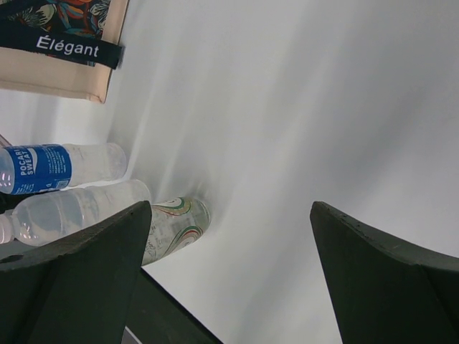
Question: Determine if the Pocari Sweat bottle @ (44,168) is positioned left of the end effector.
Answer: yes

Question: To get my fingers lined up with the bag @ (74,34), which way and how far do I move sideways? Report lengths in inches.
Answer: 9.2 to the left

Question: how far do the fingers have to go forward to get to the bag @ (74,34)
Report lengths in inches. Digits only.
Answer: 13.3

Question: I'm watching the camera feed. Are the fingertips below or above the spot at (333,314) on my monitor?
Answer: above

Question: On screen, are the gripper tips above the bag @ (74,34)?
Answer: no

